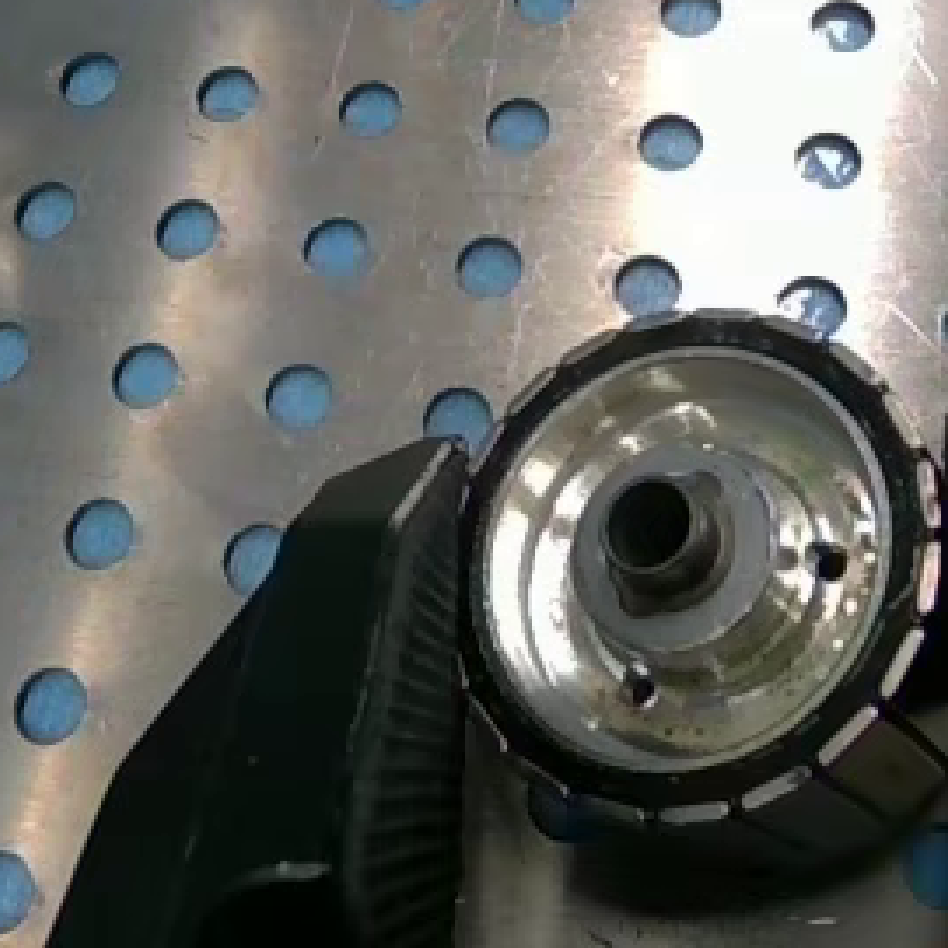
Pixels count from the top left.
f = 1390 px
Q1. Pulling the metal roller toward the side edge of the photo it's closest to: left or right?
A1. Right.

Q2. In the picture, is moving to the metal roller from the centre a move away from or towards the right edge?
A2. Towards.

